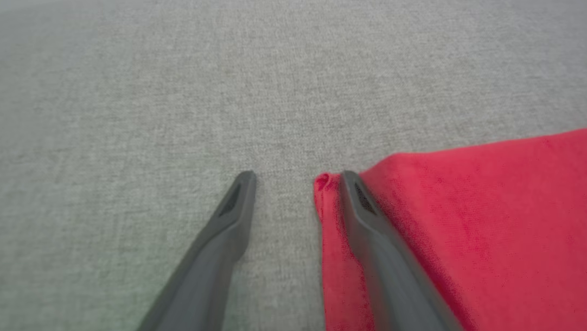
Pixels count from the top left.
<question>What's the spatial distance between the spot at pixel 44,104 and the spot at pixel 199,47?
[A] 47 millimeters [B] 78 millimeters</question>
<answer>[B] 78 millimeters</answer>
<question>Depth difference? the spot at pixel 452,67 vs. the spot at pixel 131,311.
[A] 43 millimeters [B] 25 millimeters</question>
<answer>[A] 43 millimeters</answer>
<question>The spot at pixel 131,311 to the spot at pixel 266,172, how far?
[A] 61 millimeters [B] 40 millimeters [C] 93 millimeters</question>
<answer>[A] 61 millimeters</answer>
